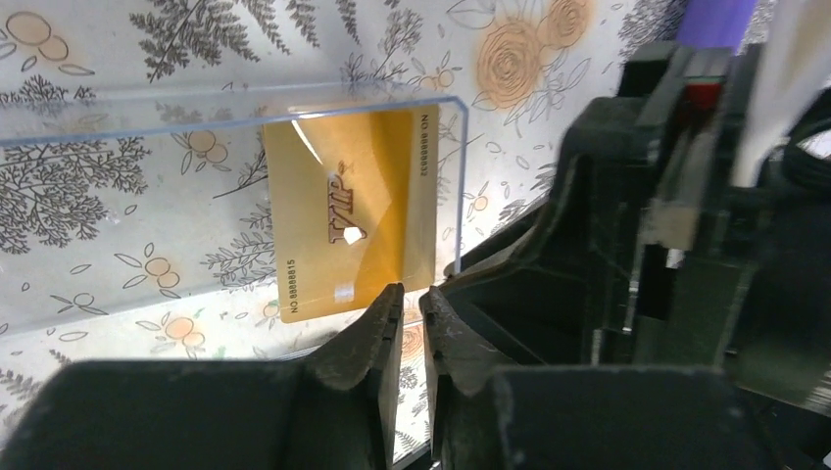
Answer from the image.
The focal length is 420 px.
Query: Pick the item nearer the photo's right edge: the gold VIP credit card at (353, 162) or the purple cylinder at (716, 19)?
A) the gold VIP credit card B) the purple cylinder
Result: B)
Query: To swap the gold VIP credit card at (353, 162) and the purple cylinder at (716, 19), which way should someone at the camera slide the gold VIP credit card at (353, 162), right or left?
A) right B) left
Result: A)
